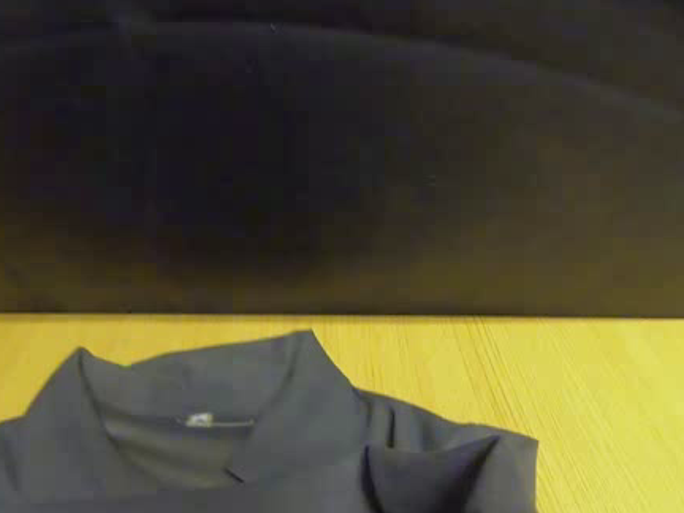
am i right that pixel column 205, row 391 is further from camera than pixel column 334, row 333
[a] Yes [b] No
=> [b]
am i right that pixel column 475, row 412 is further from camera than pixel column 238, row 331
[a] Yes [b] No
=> [b]
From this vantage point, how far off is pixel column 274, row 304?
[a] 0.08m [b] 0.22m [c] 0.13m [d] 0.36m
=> [d]
